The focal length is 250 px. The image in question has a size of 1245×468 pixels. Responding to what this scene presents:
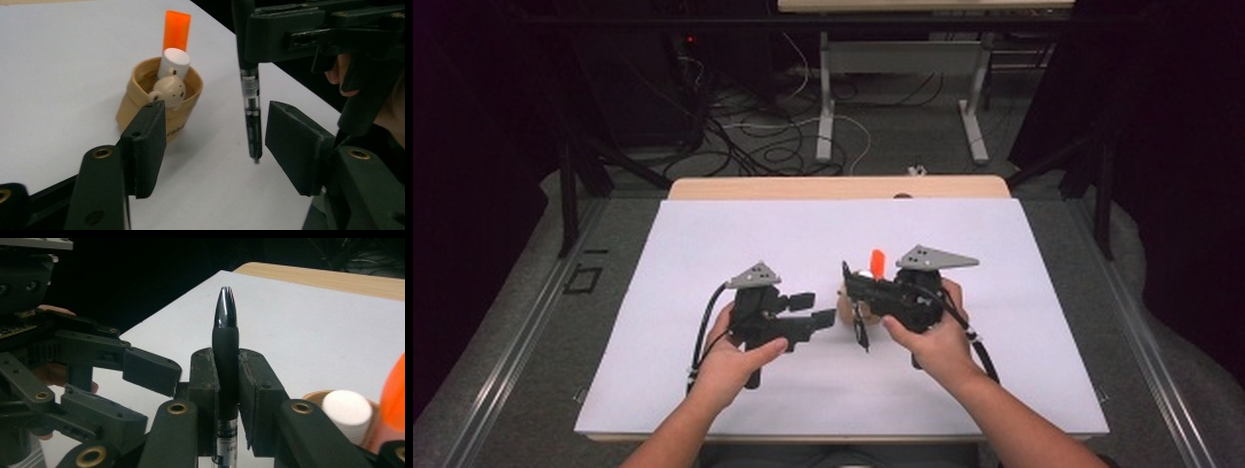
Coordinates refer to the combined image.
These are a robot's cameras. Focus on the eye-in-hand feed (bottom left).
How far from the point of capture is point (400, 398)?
13.1 cm

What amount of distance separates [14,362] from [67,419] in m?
0.044

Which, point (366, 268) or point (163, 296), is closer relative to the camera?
point (163, 296)

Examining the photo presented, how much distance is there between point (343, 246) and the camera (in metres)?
1.639

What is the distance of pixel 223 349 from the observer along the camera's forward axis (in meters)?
0.087

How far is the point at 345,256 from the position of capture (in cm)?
161.8

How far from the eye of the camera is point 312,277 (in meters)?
0.507

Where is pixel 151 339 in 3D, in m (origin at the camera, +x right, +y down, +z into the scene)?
(-0.096, -0.025, 0.467)

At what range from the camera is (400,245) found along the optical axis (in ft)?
4.371

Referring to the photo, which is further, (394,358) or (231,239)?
(231,239)

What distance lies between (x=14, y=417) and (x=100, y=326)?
9.1 centimetres

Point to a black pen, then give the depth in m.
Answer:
(225, 341), 0.087 m

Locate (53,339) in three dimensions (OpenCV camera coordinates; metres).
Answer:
(-0.094, -0.008, 0.156)

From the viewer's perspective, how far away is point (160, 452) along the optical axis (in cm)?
5.0

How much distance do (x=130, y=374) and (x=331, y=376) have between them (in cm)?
23.4

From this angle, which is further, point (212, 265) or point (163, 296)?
point (212, 265)

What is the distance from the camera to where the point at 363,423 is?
13.6 cm

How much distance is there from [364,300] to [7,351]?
17.14 inches
